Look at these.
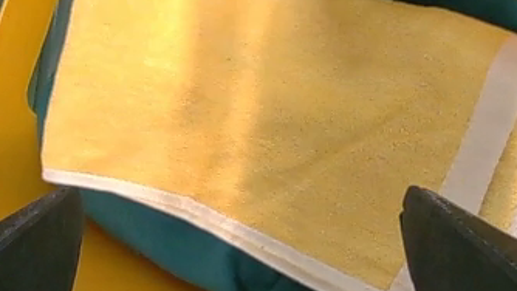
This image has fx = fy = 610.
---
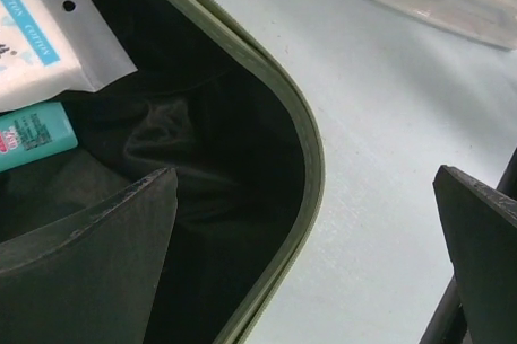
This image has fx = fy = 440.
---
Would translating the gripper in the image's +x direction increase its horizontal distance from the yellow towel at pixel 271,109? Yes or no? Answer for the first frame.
No
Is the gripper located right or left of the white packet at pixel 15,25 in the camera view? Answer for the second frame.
right
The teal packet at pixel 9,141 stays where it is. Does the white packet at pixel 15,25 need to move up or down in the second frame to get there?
down
